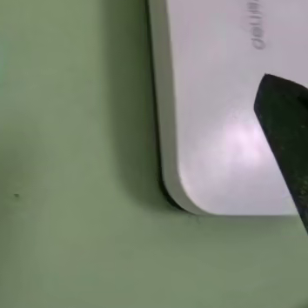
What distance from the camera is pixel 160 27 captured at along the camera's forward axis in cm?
20.4

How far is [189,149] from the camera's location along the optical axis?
0.631ft

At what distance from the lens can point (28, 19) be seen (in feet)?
0.69

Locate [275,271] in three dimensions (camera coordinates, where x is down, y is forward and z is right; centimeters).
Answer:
(4.2, 22.5, 4.1)

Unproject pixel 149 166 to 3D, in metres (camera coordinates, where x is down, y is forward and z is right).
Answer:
(0.005, 0.216, -0.003)

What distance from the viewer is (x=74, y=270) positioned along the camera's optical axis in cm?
19.8

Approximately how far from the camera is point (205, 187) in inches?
7.60

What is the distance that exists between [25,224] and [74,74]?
0.06 meters

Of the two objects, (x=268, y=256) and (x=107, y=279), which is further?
(x=268, y=256)

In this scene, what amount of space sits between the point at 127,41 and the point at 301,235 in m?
0.10

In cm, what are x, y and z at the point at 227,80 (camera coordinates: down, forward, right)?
(-2.5, 20.0, 2.3)

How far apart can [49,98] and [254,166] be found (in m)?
0.07

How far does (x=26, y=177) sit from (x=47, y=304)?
0.04 meters

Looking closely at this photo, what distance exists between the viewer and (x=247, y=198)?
0.20 meters

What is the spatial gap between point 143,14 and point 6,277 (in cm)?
11.6

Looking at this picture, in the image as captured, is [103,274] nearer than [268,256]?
Yes

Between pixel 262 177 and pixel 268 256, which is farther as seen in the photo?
pixel 268 256

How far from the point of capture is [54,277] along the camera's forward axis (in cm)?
19.5

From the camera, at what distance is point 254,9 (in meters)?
0.21

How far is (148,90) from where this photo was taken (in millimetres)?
223

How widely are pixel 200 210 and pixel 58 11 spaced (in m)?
0.09
